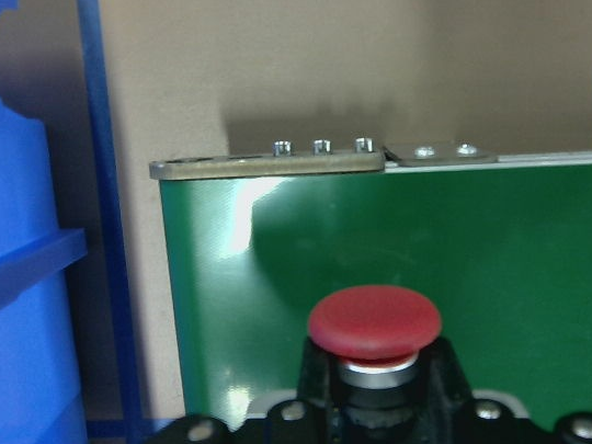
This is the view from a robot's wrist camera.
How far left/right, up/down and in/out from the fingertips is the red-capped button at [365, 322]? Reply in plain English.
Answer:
1 cm left, 2 cm up and 2 cm back in the gripper frame.
